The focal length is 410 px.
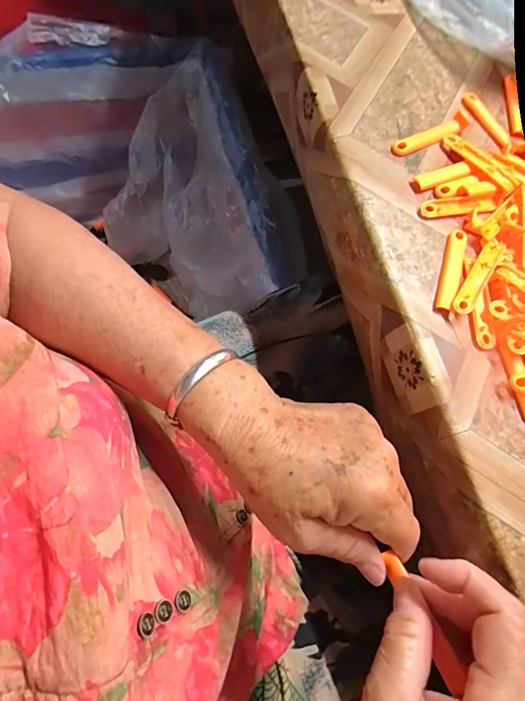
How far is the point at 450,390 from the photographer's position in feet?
0.936

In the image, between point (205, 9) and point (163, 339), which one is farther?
point (205, 9)

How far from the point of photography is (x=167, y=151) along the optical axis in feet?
2.472

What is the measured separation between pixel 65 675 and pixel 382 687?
133 millimetres

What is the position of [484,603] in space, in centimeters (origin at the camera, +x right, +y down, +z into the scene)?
(9.8, 11.2, 18.1)

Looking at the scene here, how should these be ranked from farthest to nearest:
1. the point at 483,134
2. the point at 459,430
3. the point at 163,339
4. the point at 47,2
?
1. the point at 47,2
2. the point at 483,134
3. the point at 459,430
4. the point at 163,339

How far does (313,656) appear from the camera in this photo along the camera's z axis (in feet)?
1.237

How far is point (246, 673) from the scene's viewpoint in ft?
1.123

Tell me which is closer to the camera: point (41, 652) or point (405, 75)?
point (41, 652)

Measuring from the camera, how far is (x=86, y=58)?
0.726 m

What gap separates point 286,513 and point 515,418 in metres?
0.184

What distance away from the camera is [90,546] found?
0.558 ft

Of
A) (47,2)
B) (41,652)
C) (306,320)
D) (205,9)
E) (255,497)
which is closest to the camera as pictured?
(41,652)

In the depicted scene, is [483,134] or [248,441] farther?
[483,134]

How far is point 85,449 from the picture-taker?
202mm

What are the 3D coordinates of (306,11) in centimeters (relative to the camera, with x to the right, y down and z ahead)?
(4.3, -32.7, 39.4)

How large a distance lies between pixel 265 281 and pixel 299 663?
472 millimetres

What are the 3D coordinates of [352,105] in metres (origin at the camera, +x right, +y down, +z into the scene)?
(0.080, -0.219, 0.366)

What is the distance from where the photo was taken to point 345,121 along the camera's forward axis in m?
0.358

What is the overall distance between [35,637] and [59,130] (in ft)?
3.059

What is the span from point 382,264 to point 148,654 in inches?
11.51

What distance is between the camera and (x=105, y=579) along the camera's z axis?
170 mm

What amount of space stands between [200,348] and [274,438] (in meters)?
0.070
